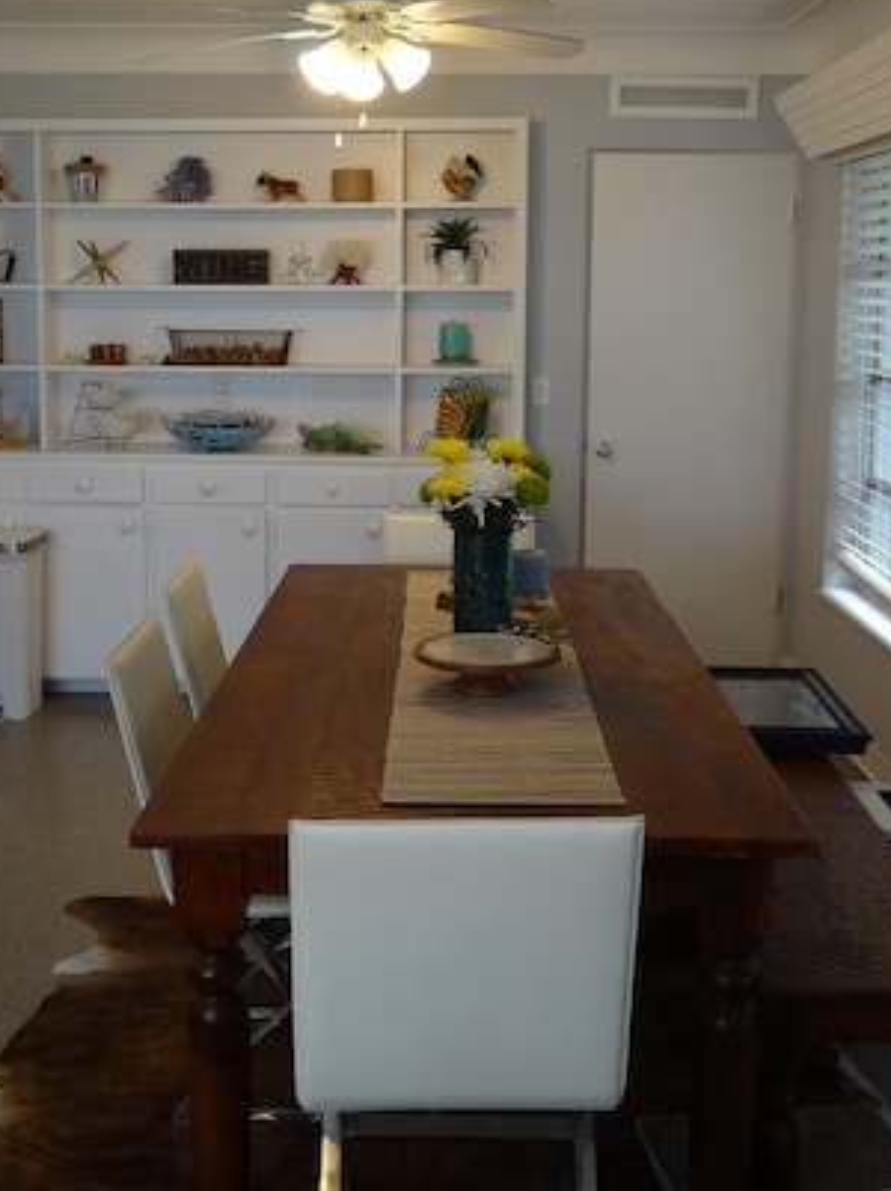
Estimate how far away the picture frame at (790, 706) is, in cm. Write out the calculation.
Edge pixels: (710, 669), (871, 741)
True size ~ 42.4 cm
Size in pixels = sqrt((871 - 710)**2 + (741 - 669)**2) = 176 px
Focal length ~ 1400 px
Depth = focal length * true size / size in pixels = 1400 * 42.4 / 176 = 337.3 cm
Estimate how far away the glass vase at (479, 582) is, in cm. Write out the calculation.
Edge pixels: (470, 518), (470, 633)
True size ~ 23.4 cm
Size in pixels = 633 - 518 = 115 px
Depth = focal length * true size / size in pixels = 1400 * 23.4 / 115 = 284.9 cm
